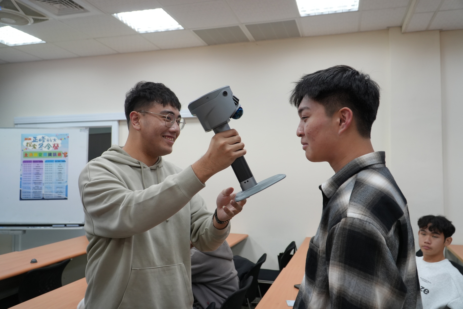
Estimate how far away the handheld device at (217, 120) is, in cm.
106.0
